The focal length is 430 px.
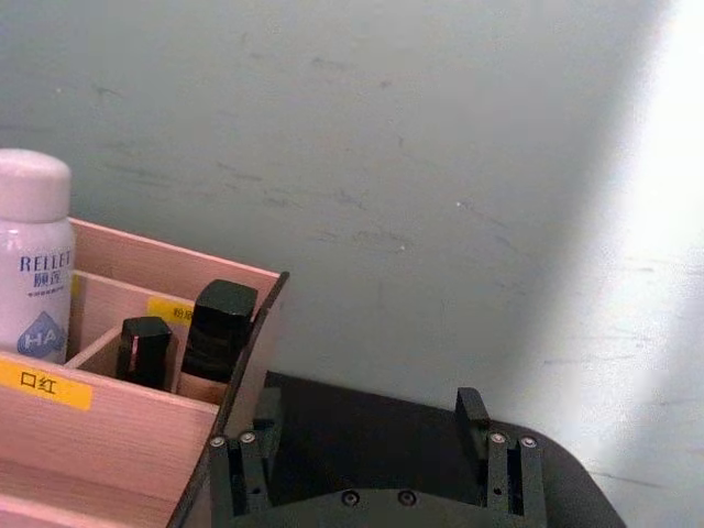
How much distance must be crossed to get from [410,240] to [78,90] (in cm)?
30.8

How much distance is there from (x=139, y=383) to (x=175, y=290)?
0.312ft

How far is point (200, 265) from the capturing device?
300 mm

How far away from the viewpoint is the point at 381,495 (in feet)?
0.343

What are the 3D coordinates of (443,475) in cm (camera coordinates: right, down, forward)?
(7.8, 17.4, 35.5)

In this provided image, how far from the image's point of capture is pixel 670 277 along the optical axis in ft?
1.369

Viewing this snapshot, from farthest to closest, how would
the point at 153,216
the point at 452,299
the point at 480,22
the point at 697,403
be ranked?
the point at 697,403
the point at 452,299
the point at 153,216
the point at 480,22

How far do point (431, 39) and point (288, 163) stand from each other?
0.504ft

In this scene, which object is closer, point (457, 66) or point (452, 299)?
point (457, 66)

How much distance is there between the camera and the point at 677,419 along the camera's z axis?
470mm

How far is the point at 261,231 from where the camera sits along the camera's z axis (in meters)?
0.393

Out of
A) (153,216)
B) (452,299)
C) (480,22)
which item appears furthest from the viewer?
(452,299)

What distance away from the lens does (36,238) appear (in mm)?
202

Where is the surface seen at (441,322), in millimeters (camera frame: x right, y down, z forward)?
(90, 58, 425)

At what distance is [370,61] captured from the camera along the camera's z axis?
0.349 meters

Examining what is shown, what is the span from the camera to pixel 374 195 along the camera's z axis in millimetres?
385

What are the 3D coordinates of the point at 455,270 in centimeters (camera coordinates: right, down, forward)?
(10.0, 0.6, 40.8)

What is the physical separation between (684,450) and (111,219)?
64.8 centimetres

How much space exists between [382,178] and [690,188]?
0.281m

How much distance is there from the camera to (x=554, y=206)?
1.286ft

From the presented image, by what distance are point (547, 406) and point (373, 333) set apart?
20.7 cm

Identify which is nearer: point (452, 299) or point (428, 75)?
point (428, 75)

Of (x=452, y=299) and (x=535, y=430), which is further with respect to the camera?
(x=535, y=430)
